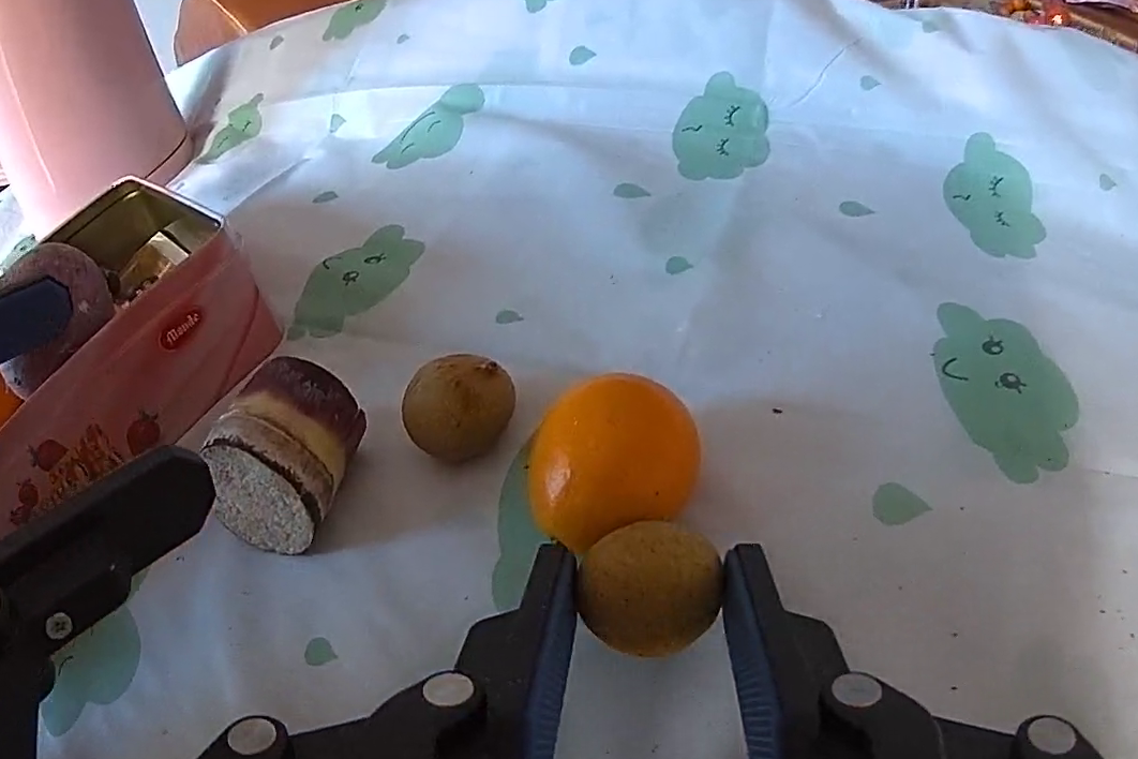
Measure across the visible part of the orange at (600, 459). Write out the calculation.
Physical span ≈ 3.7 cm
Endpoints: (528, 488), (693, 423)
Apparent span = √((693 - 528)² + (488 - 423)²) = 177 px
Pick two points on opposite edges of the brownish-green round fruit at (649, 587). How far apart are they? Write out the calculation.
Physical span ≈ 2.5 cm
Endpoints: (649, 521), (649, 656)
Apparent span = 656 - 521 = 135 px
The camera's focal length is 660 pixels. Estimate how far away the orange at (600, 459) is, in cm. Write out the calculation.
Depth = focal length · physical span / apparent span = 660 · 3.7 / 177 = 13.8 cm
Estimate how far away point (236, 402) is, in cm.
13.8
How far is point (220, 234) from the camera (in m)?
0.171
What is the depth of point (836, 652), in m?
0.090
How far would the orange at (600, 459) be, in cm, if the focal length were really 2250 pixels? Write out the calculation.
Depth = focal length · physical span / apparent span = 2250 · 3.7 / 177 = 47.0 cm
